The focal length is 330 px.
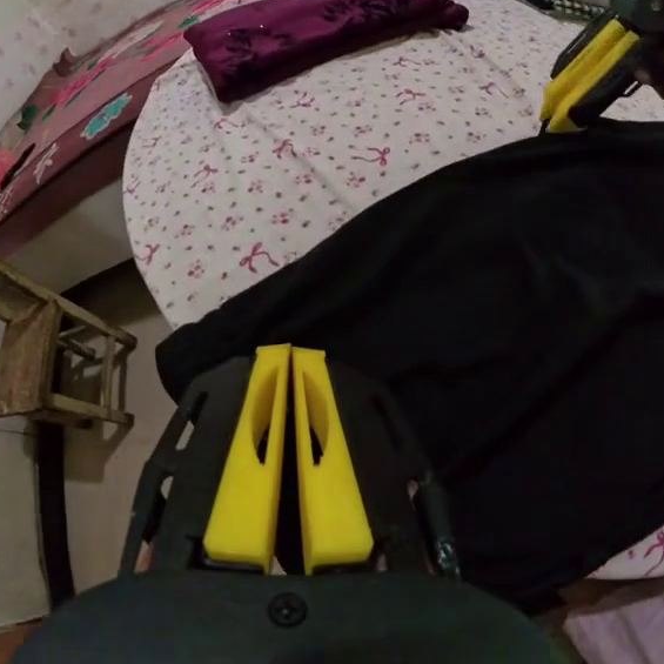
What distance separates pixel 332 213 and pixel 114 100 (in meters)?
1.25

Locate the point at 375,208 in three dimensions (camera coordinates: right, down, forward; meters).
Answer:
(0.039, -0.107, 0.277)

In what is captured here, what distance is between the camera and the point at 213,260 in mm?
341

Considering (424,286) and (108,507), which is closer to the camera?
(424,286)

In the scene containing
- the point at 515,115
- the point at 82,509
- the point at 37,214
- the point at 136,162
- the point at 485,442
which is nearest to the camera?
the point at 485,442

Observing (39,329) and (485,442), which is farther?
(39,329)

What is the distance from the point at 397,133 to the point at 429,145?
0.141ft

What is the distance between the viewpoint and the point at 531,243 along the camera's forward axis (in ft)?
0.86

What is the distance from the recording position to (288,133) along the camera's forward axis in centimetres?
39.5

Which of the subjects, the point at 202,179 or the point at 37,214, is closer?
the point at 202,179

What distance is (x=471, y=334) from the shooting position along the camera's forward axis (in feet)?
0.78

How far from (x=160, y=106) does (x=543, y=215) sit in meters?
0.70

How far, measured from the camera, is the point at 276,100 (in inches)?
17.15

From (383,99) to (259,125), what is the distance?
0.582ft

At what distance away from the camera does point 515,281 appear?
0.821 ft

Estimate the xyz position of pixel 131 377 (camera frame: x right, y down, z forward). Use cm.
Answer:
(-103.4, 22.8, 149.3)

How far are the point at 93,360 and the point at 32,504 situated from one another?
3.120ft

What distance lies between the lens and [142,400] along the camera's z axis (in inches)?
56.59

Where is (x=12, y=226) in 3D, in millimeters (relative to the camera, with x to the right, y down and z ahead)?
(-1374, -500, 971)

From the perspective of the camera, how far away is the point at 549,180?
0.28 meters

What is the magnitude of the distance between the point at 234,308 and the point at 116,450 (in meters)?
1.68

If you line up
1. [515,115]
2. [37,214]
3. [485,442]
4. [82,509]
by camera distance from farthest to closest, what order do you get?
1. [82,509]
2. [37,214]
3. [515,115]
4. [485,442]

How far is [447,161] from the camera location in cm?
32.6
